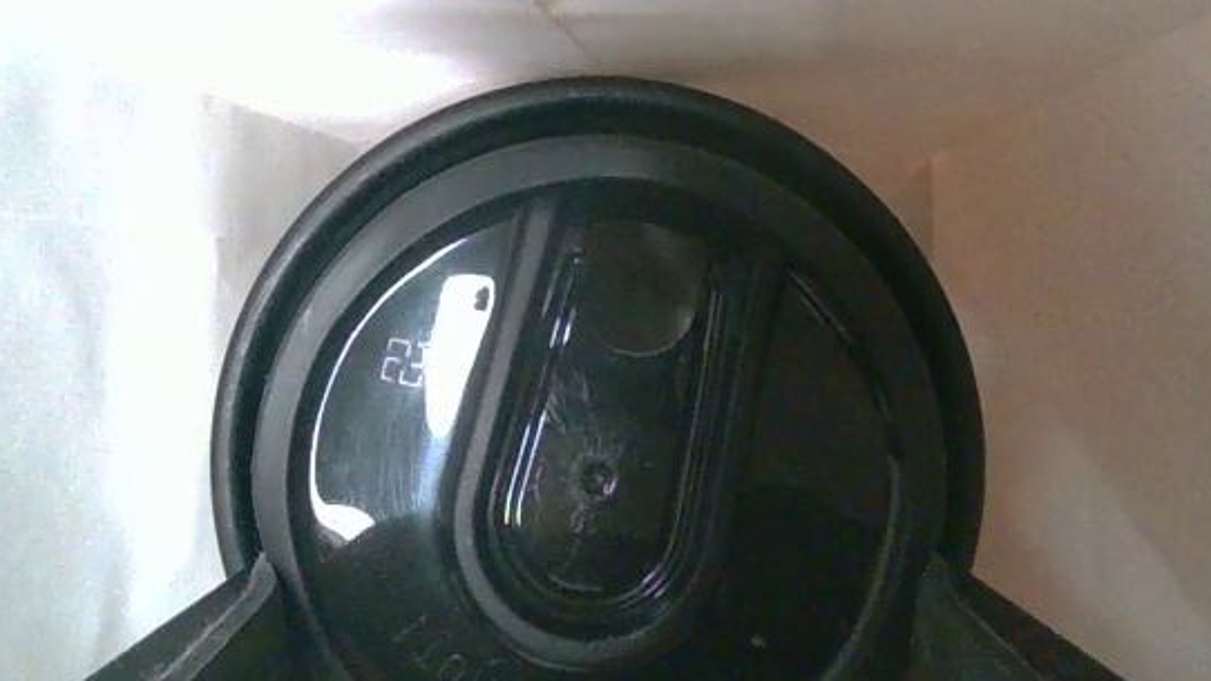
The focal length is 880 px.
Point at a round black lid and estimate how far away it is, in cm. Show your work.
Location: (599, 411)
Edge pixels: (215, 453), (979, 453)
Apparent size = 979 - 215 = 764 px
True size ~ 9.2 cm
Distance from the camera = focal length * true size / apparent size = 880 * 9.2 / 764 = 10.6 cm
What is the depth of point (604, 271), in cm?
10.3
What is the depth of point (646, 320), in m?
0.10
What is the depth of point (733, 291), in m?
0.10
